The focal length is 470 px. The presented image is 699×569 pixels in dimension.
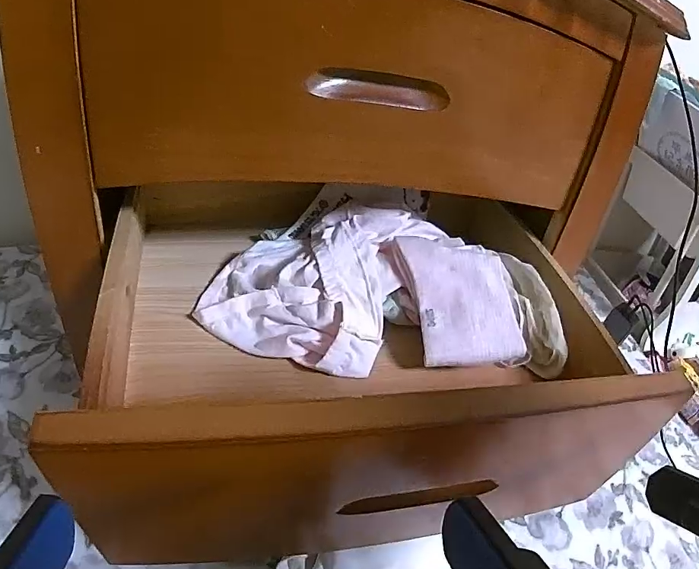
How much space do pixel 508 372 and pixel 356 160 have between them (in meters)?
0.199

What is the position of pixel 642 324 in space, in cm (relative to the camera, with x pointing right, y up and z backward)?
(55.9, -4.6, -75.7)

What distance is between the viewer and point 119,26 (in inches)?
8.47

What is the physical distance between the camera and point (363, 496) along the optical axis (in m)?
0.212

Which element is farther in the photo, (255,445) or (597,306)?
(597,306)

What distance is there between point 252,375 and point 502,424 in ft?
0.561

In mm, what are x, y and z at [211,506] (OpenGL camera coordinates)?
(-61, -101, -188)

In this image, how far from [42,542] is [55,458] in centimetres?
8.1

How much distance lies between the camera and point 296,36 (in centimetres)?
25.2

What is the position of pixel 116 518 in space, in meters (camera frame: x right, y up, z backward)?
(-0.108, -0.109, -0.179)

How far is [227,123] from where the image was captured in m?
0.275

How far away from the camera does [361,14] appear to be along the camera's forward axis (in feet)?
0.825

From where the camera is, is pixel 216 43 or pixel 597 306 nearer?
pixel 216 43

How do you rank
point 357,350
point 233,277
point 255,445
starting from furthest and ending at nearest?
point 233,277
point 357,350
point 255,445

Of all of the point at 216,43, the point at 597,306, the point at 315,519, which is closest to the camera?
the point at 315,519

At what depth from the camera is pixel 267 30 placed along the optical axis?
24.5 cm

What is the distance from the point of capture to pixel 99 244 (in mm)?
292

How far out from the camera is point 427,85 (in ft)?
0.967

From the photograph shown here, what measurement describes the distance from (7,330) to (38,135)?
1.266 ft

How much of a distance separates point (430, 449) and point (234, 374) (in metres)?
0.154

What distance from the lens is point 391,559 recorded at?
0.948 ft

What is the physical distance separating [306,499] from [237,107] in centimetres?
22.8

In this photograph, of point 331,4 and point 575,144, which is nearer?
point 331,4
